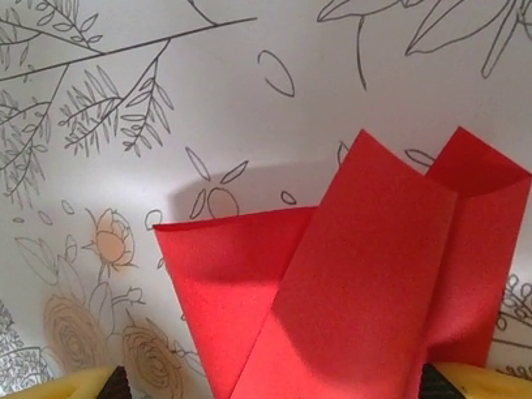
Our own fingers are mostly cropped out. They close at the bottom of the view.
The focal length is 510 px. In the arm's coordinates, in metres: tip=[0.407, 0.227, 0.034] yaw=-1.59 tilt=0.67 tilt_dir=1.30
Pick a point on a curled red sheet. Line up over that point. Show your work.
Curled red sheet: pixel (320, 308)
Where the gripper would land: (312, 356)
Gap right in the picture ~ 0.001 m
Gap up in the picture ~ 0.011 m
Picture right, in the arm's axes = (cos(yaw), sin(yaw)) = (cos(-1.59), sin(-1.59)) = (-0.019, -1.000)
Picture up, in the arm's axes = (-sin(yaw), cos(yaw)) = (1.000, -0.019)
Move = gap right * picture right + gap up * picture up = 0.001 * (-0.019, -1.000) + 0.011 * (1.000, -0.019) = (0.011, -0.001) m
Target = tip + move = (0.407, 0.227) + (0.011, -0.001) = (0.418, 0.226) m
Length of the move = sqrt(0.011**2 + (-0.001)**2) = 0.011 m
Lined up before the move (within 0.02 m)? 0.011 < 0.02, so yes
